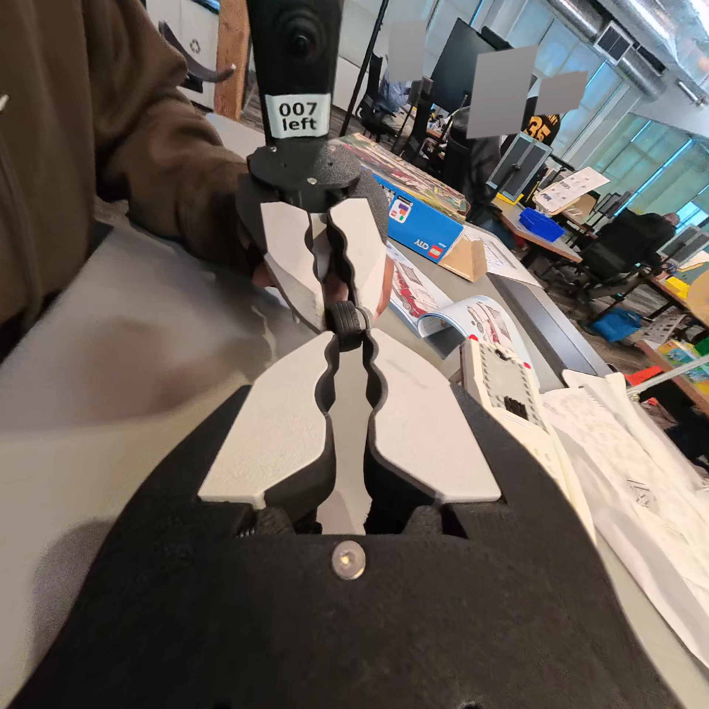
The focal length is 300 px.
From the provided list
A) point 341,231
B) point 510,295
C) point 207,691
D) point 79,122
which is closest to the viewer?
point 207,691

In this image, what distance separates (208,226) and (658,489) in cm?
55.6

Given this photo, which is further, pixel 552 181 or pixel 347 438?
pixel 552 181

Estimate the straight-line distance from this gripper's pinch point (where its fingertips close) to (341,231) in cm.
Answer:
7.2

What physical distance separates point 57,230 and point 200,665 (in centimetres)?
26.8

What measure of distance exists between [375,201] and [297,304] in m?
0.092

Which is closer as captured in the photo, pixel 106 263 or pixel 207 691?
pixel 207 691

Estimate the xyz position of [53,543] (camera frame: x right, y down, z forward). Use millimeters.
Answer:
(-137, 86, 135)

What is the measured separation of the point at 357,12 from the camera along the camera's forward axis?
13.824 ft

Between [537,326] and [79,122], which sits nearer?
[79,122]

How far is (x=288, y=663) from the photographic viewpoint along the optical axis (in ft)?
0.130

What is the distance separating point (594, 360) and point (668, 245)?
3624mm

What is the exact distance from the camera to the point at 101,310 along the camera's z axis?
219mm

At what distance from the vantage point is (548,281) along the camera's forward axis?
3.908 m

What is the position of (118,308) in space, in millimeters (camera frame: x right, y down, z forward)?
(-179, -35, 225)

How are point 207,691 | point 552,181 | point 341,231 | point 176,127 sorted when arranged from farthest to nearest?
point 552,181 → point 176,127 → point 341,231 → point 207,691

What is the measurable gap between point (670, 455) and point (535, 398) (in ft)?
1.134

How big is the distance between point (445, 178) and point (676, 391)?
207.6 cm

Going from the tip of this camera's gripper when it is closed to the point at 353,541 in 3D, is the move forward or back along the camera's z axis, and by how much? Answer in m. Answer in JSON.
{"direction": "back", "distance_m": 0.092}

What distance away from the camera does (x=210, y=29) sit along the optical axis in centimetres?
264.0

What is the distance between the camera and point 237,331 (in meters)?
0.256

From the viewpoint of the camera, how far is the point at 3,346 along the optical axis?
0.597 feet

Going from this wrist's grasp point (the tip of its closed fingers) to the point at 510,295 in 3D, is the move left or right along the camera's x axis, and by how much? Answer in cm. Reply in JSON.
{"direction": "right", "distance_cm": 30.9}

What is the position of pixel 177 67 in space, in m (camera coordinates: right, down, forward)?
(-0.171, -0.278, 0.288)

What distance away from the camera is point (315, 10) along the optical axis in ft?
0.461

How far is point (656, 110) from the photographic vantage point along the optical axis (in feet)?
16.359

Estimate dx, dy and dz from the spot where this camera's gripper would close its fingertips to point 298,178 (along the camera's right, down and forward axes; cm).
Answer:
(-3.4, -10.3, 4.5)
